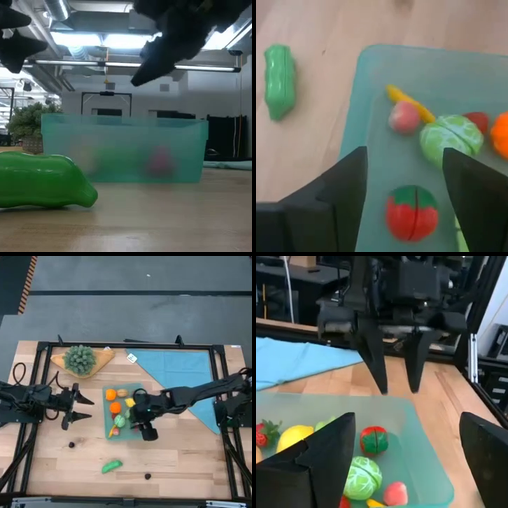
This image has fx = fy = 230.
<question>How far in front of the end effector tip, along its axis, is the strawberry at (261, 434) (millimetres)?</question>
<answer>167 millimetres</answer>
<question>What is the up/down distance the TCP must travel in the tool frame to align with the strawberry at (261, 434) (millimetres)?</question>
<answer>112 millimetres down</answer>
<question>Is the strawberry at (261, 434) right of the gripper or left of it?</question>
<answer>left</answer>
